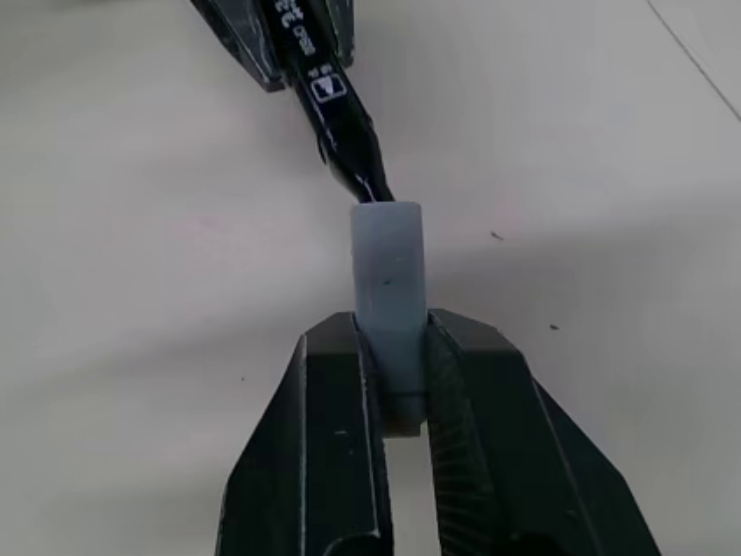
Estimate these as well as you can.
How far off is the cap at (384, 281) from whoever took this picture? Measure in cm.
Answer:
9.5
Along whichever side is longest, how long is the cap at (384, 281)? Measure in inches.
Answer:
1.3
